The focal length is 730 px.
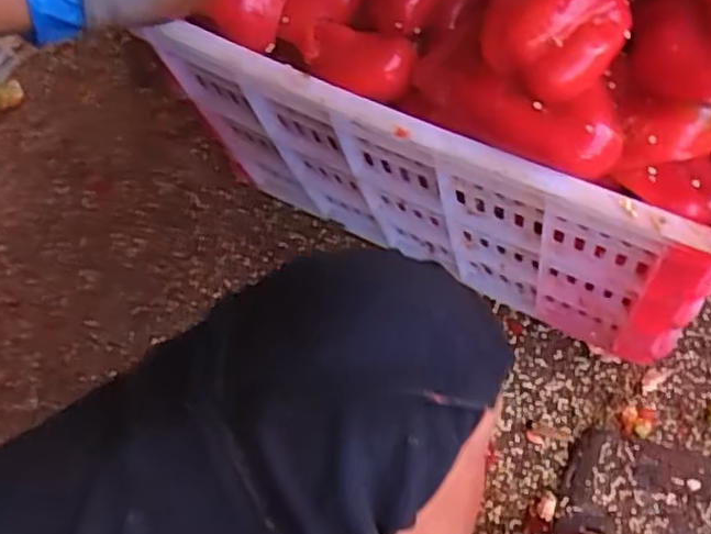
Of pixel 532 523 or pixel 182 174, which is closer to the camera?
pixel 532 523

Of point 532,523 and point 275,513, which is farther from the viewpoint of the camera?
point 532,523

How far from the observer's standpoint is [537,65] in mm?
415

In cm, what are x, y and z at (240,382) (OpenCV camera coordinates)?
(-4.1, 4.4, 29.5)

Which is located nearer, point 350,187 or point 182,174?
point 350,187

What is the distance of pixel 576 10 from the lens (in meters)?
0.408

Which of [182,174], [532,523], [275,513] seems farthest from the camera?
[182,174]

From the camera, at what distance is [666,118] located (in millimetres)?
409

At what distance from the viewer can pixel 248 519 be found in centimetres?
30.4

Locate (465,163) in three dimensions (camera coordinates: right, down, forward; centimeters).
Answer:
(7.4, -6.8, 46.4)

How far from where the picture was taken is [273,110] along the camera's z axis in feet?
1.876

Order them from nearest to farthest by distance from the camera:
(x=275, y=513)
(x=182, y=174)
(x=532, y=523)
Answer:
(x=275, y=513) < (x=532, y=523) < (x=182, y=174)

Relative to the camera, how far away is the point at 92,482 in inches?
12.77

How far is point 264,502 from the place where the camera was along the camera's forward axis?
0.981ft

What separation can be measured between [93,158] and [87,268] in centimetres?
12.3

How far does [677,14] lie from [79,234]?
0.614 m

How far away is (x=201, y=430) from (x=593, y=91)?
0.935 feet

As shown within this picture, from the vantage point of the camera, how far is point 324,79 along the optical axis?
49.7 centimetres

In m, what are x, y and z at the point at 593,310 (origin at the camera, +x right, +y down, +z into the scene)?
(0.208, 0.037, 0.603)

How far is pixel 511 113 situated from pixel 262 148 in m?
0.305

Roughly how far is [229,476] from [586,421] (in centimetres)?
44.2

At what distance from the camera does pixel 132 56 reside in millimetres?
873

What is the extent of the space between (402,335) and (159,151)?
0.601m
